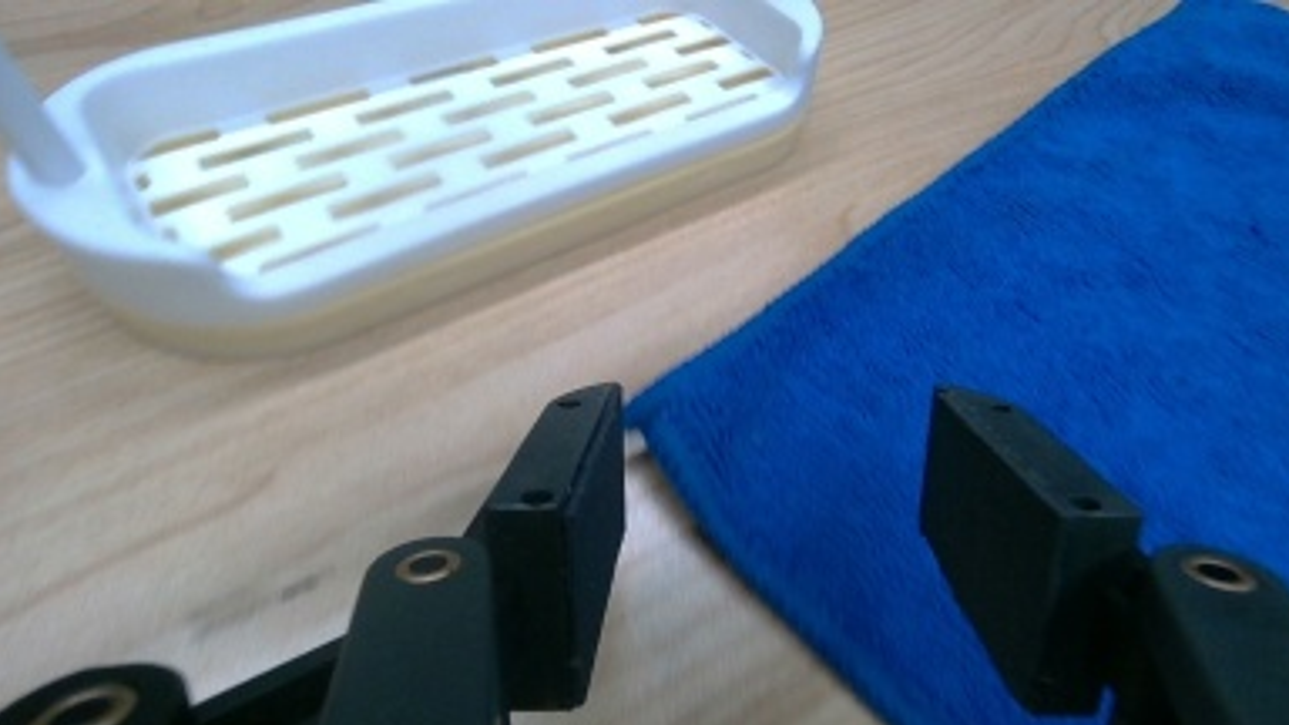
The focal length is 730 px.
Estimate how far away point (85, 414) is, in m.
0.125
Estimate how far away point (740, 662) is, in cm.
11.3
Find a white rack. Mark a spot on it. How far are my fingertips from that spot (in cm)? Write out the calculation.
Where the fingertips would meet: at (768, 452), depth ~ 11.4 cm
White rack: at (414, 152), depth ~ 15.5 cm
Ahead = object depth - fingertip depth = 15.5 - 11.4 = 4.1 cm
Right of the fingertips ~ -7.2 cm
Down from the fingertips ~ -6.1 cm
Total distance = sqrt(ahead**2 + right**2 + down**2) = sqrt(4.1**2 + (-7.2)**2 + (-6.1)**2) = 10.3 cm
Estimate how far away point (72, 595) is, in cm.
10.8
